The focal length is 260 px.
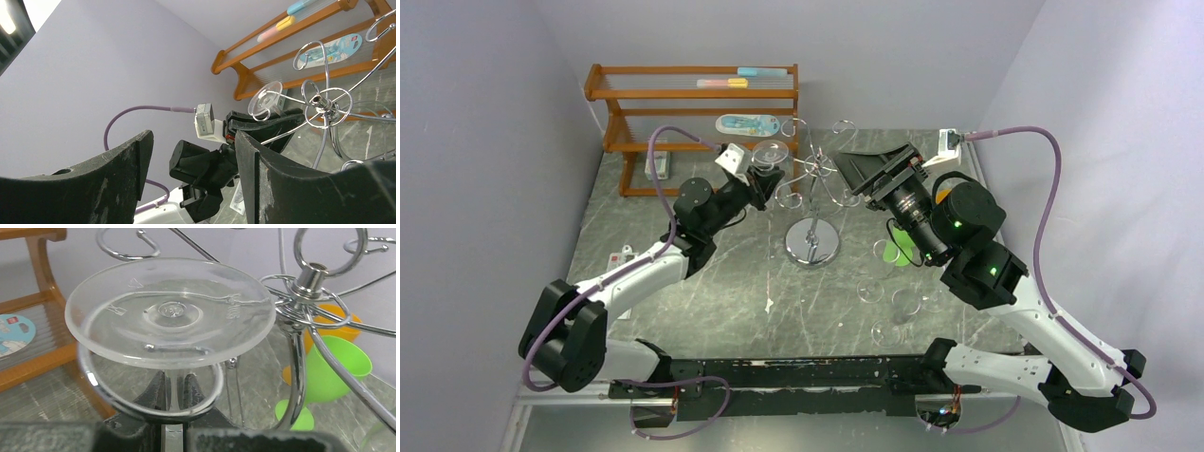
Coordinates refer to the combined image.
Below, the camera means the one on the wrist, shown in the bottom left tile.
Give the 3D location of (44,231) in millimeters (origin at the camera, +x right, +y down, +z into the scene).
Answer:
(-148, -104, 246)

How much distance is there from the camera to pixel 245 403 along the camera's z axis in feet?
1.608

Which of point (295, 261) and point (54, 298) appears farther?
point (295, 261)

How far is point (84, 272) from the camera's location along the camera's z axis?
1.672ft

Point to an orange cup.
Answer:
(341,331)

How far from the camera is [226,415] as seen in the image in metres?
0.463

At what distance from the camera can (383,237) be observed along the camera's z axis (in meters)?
0.557

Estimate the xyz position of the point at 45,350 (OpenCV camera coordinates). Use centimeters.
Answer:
(-18.3, 1.3, 30.3)

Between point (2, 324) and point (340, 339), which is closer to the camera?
point (2, 324)

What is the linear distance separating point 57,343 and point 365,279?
2.128 feet

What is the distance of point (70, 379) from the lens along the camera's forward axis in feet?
1.499

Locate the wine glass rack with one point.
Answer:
(308, 282)

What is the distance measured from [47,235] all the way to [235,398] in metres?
0.392

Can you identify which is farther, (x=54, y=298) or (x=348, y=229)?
(x=348, y=229)

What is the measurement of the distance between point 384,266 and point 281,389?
1.158 ft

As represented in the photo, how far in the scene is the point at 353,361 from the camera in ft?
1.278

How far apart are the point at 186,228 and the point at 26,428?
668mm

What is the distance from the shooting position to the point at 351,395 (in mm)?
553

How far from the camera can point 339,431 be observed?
478 millimetres
